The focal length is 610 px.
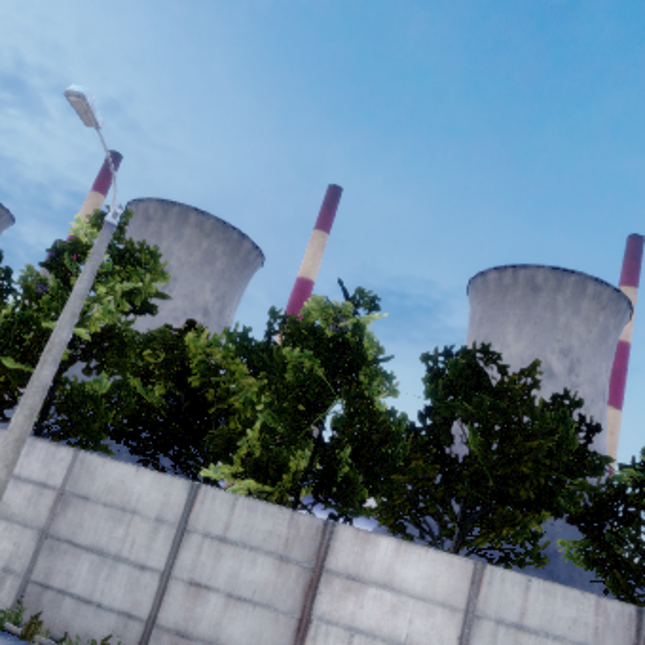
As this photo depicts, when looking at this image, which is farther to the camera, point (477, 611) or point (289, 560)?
point (289, 560)

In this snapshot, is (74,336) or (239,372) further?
(74,336)

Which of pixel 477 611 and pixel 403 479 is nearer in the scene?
pixel 477 611

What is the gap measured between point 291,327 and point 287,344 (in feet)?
1.62

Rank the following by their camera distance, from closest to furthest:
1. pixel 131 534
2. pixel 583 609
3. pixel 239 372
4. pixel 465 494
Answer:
pixel 583 609
pixel 131 534
pixel 465 494
pixel 239 372

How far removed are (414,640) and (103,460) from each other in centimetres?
761

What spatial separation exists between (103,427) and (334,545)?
9623mm

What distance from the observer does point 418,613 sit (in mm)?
11312

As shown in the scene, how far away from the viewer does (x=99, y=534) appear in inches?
519

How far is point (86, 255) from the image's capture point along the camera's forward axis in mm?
19861

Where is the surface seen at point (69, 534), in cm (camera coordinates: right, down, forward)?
(-536, 459, 1333)

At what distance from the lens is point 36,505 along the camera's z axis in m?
13.8

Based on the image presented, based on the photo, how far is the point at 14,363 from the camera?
58.4 feet

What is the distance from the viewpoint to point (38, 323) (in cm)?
1906

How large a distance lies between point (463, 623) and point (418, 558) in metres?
1.41

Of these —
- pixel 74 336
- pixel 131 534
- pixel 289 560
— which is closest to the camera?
pixel 289 560

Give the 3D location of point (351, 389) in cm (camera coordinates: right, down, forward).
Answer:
(86, 189, 1637)

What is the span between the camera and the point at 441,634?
36.4ft

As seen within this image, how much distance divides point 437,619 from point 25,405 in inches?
359

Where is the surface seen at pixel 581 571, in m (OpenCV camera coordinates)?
(29.29, 28.28, 65.18)

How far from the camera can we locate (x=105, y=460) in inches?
540

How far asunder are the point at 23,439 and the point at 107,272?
289 inches

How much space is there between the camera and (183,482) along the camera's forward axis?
43.1 feet
